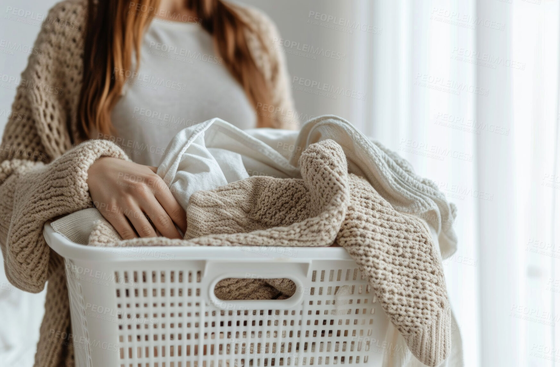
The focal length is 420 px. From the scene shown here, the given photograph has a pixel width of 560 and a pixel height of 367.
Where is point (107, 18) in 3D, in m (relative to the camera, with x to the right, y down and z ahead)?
(-0.35, -0.33, 0.85)

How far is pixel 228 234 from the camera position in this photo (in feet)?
1.43

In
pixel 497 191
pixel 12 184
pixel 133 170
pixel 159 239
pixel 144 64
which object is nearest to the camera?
pixel 159 239

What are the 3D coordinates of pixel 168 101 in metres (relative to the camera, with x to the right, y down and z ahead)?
(-0.24, -0.18, 0.90)

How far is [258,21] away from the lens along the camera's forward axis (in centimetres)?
108

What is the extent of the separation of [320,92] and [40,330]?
3.79 feet

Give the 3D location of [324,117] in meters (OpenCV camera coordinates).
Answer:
(0.06, -0.09, 0.57)

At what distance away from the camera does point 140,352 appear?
1.56 ft

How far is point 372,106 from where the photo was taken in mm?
1265

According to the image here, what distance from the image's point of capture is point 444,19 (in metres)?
0.89

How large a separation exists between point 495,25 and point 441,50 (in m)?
0.17

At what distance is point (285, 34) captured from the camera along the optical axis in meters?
1.54

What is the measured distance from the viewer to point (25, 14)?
113cm

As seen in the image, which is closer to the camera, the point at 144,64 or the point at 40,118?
the point at 40,118

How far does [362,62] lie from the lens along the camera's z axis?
134cm

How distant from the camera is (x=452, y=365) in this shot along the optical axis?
554 mm

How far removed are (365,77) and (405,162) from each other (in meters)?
0.81

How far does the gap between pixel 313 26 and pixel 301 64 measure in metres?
0.14

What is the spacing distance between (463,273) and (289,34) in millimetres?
1060

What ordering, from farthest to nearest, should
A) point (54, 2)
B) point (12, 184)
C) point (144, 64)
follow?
point (54, 2), point (144, 64), point (12, 184)

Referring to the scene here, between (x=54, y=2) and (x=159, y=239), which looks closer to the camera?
(x=159, y=239)

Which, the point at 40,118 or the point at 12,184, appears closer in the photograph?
the point at 12,184

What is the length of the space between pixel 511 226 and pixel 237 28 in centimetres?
74
